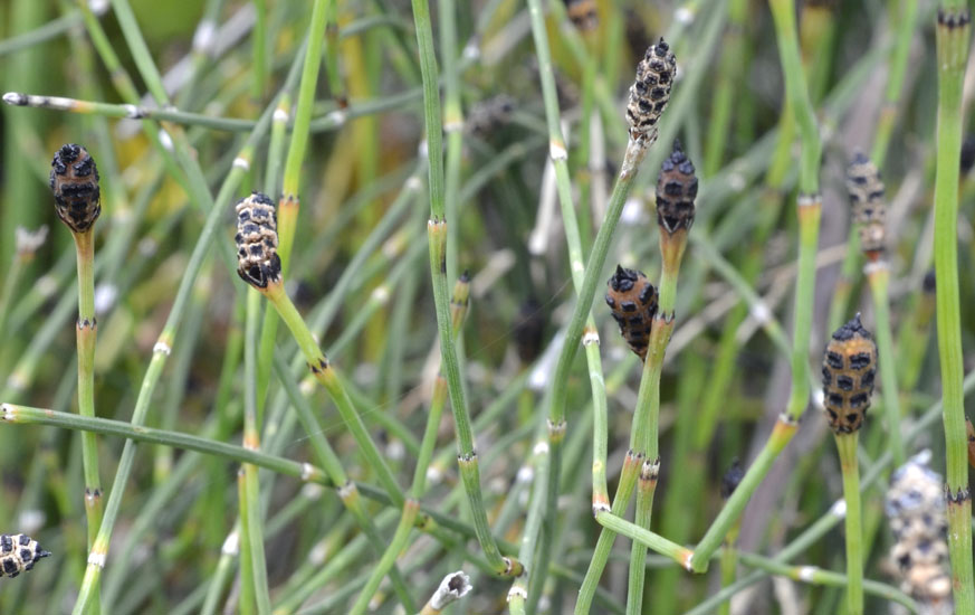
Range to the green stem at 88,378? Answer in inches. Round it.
6 in
